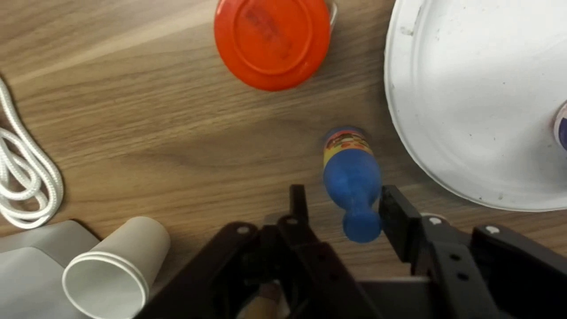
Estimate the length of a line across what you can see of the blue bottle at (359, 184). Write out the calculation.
Actual size ≈ 3.0 cm
Edge pixels: (324, 184), (382, 184)
Size in pixels = 382 − 324 = 58 px
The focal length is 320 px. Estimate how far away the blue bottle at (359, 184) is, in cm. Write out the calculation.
Distance = focal length × actual size / size in pixels = 320 × 3.0 / 58 = 16.6 cm
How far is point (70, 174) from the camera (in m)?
0.28
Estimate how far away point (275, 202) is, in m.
0.27
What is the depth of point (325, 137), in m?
0.24
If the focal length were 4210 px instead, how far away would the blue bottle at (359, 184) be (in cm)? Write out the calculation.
Distance = focal length × actual size / size in pixels = 4210 × 3.0 / 58 = 217.8 cm
